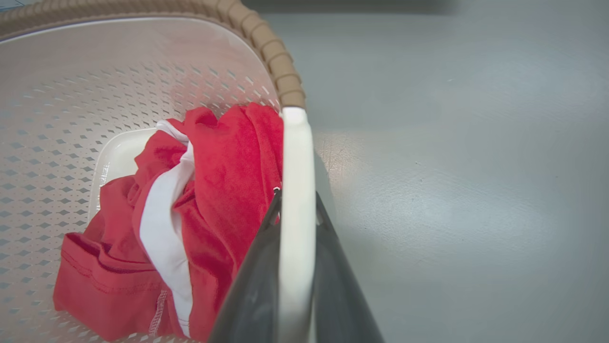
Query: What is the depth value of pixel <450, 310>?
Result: 19.9 centimeters from the camera.
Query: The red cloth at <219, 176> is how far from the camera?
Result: Roughly 14.0 centimeters from the viewpoint.
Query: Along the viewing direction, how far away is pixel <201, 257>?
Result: Approximately 14.5 centimeters.
